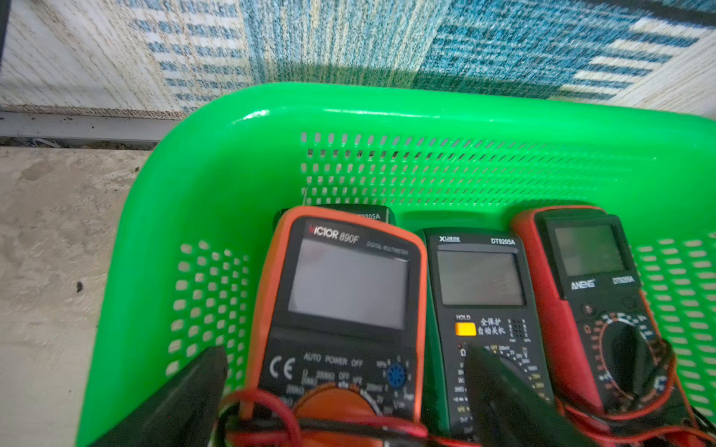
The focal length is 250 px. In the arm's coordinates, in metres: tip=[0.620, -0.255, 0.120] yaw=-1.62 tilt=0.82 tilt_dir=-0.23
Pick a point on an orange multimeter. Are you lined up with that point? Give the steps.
Orange multimeter: pixel (341, 301)
Going straight down, the gripper lands at: (346, 356)
Error right in the image: about -0.002 m
Error up in the image: about 0.019 m
Image right, in the arm's axes = (cos(yaw), sin(yaw)) = (cos(-1.62), sin(-1.62)) = (-0.049, -0.999)
Image up, in the arm's axes = (-sin(yaw), cos(yaw)) = (0.999, -0.049)
Move = error right * image right + error up * image up = -0.002 * (-0.049, -0.999) + 0.019 * (0.999, -0.049) = (0.019, 0.001) m
New position = tip + move = (0.620, -0.255) + (0.019, 0.001) = (0.639, -0.254) m
Length of the move = sqrt(0.019^2 + 0.001^2) = 0.019 m
Lined up (within 0.02 m)? 0.019 < 0.02, so yes
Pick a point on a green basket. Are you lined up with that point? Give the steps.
Green basket: pixel (348, 108)
Going straight down, the gripper lands at: (346, 356)
Error right in the image: about -0.001 m
Error up in the image: about 0.101 m
Image right, in the arm's axes = (cos(yaw), sin(yaw)) = (cos(-1.62), sin(-1.62)) = (-0.049, -0.999)
Image up, in the arm's axes = (-sin(yaw), cos(yaw)) = (0.999, -0.049)
Move = error right * image right + error up * image up = -0.001 * (-0.049, -0.999) + 0.101 * (0.999, -0.049) = (0.101, -0.004) m
New position = tip + move = (0.620, -0.255) + (0.101, -0.004) = (0.721, -0.259) m
Length of the move = sqrt(0.101^2 + (-0.004)^2) = 0.101 m
Lined up (within 0.02 m)? 0.101 >= 0.02, so no
